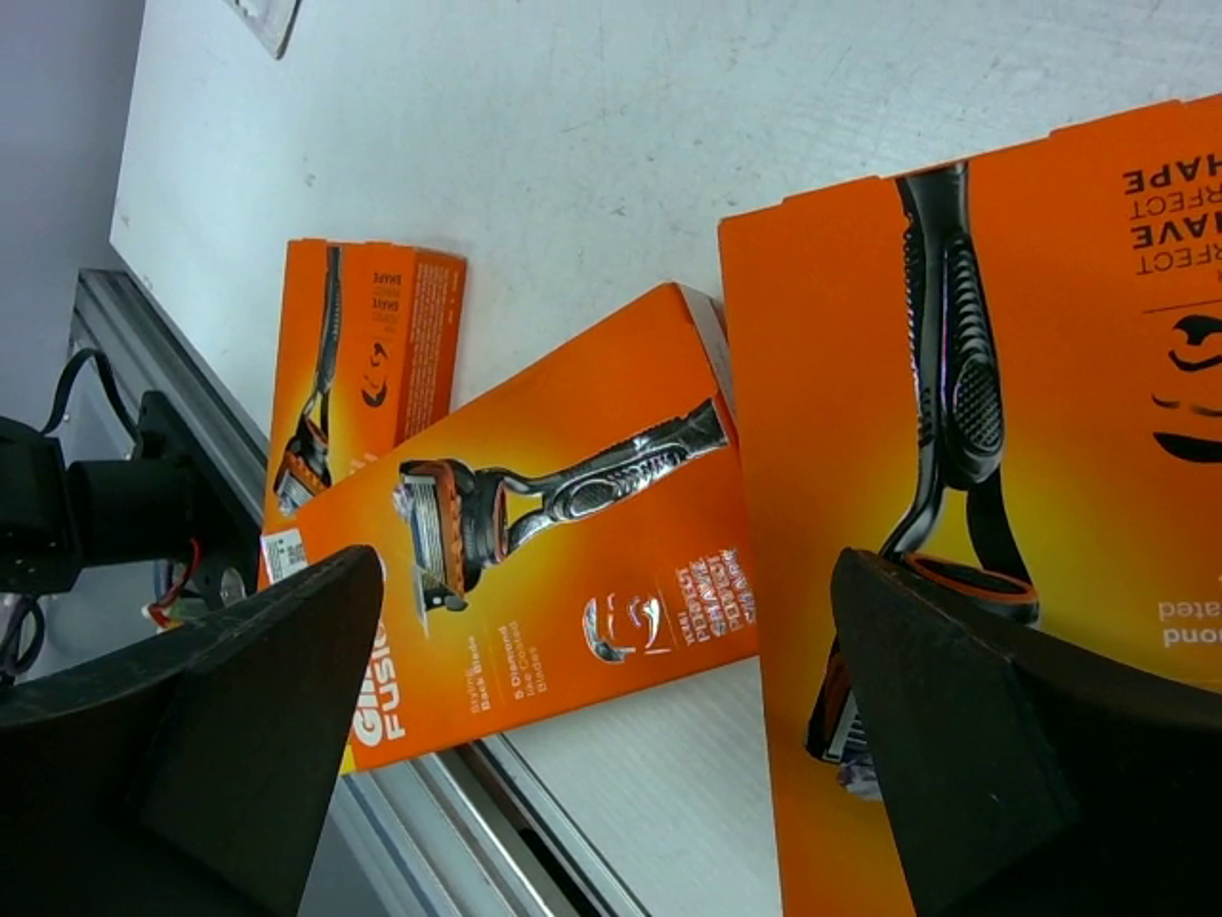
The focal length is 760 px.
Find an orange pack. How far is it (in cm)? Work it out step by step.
Position in the image: (558, 530)
Edge pixels: (481, 397), (575, 708)
Span in pixels = sqrt((575 - 481)^2 + (708 - 397)^2) = 325 px
Real span ≈ 9.8 cm
Depth = focal length * real span / span in pixels = 760 * 9.8 / 325 = 22.9 cm
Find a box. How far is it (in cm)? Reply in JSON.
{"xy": [371, 306], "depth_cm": 29.7}
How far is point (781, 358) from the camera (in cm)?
15.9
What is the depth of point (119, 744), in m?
0.071
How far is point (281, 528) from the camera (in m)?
0.294
